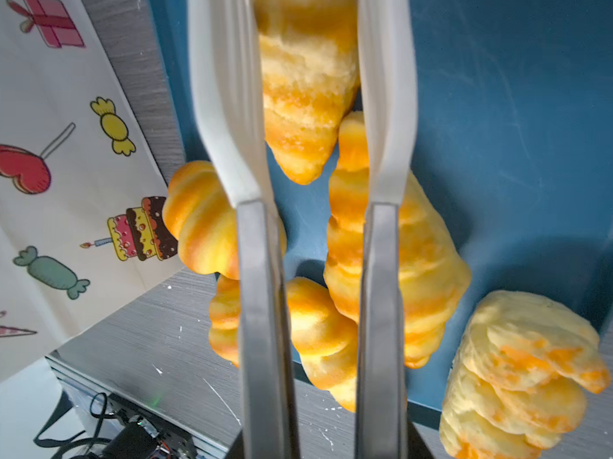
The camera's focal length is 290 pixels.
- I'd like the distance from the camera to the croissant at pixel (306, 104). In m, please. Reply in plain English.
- The camera sees the croissant at pixel (306, 104) at a depth of 0.130 m.
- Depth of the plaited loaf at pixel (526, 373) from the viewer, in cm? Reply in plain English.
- The camera is separated from the plaited loaf at pixel (526, 373) by 13.0 cm.
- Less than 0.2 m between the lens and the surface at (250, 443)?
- yes
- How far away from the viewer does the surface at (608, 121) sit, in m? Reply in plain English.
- From the viewpoint of this photo, the surface at (608, 121) is 0.117 m away.
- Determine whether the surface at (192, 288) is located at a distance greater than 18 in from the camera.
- no
